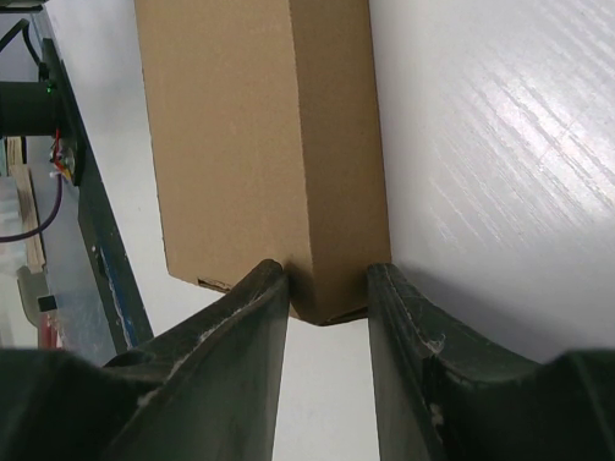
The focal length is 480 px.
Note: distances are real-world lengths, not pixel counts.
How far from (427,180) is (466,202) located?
15 mm

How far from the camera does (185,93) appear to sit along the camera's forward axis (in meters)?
0.193

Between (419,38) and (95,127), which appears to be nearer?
(419,38)

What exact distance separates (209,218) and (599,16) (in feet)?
0.478

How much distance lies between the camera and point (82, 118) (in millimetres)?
521

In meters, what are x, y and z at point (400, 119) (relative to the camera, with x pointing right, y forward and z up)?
(0.028, 0.144, 0.034)

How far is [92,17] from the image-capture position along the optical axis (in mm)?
431

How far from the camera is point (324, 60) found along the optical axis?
0.438ft

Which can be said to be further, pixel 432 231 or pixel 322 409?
pixel 322 409

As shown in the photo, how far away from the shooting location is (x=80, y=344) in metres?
0.733

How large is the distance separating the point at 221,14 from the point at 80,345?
2.284 feet

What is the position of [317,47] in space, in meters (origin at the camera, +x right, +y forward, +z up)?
(0.003, 0.132, 0.051)

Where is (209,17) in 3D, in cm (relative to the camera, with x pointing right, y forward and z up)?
(-3.4, 16.6, 7.4)

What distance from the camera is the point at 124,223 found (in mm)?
435

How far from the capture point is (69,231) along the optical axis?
2.205 ft

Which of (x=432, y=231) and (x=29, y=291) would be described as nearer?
(x=432, y=231)

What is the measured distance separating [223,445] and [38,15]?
76.3cm

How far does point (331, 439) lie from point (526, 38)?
168mm

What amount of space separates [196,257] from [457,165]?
4.92 inches

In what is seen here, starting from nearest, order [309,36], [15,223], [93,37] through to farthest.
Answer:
[309,36]
[93,37]
[15,223]

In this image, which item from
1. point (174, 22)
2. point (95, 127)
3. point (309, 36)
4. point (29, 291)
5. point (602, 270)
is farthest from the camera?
point (29, 291)

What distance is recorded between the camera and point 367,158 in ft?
0.470

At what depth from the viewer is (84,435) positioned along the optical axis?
1.29 inches
